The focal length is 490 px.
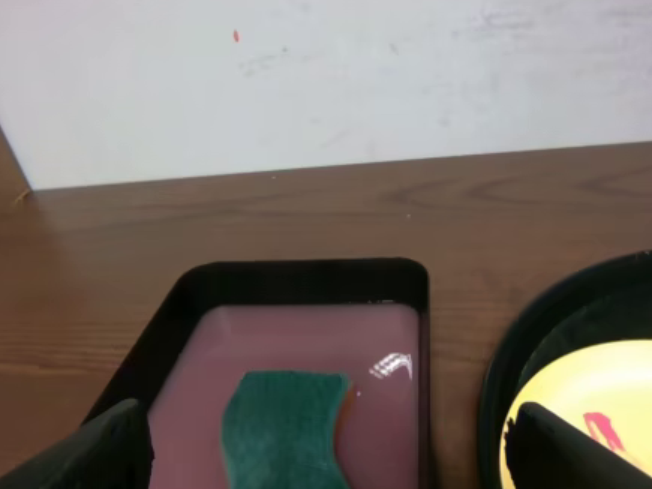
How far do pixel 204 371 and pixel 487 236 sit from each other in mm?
267

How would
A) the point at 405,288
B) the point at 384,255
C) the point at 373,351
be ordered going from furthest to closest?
1. the point at 384,255
2. the point at 405,288
3. the point at 373,351

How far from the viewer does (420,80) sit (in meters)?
0.544

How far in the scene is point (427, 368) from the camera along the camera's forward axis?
291 millimetres

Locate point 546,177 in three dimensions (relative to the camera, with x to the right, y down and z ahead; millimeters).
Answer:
(233, -70, 512)

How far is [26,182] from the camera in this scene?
68.2 centimetres

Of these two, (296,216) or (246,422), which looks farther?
(296,216)

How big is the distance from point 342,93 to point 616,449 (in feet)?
1.452

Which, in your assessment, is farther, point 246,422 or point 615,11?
point 615,11

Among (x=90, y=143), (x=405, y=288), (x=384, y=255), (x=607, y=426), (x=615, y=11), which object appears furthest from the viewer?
(x=90, y=143)

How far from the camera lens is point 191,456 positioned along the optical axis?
281 millimetres

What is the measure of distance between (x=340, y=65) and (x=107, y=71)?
28.0 cm

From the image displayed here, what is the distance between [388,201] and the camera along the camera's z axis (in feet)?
1.692

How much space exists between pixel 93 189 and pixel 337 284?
0.453 m

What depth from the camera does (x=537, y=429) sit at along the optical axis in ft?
0.276

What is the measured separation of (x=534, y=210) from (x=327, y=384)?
0.956ft

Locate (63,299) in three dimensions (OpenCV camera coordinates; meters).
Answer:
(-0.241, 0.050, 0.446)

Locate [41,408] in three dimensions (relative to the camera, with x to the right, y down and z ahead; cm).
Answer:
(-19.6, 11.3, 33.2)

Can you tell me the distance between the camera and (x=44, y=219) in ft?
1.988

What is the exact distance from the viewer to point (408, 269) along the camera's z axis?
34.6cm

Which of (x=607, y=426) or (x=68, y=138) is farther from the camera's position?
(x=68, y=138)

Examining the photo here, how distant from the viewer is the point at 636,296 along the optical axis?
1.107ft

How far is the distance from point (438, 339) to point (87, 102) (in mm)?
524
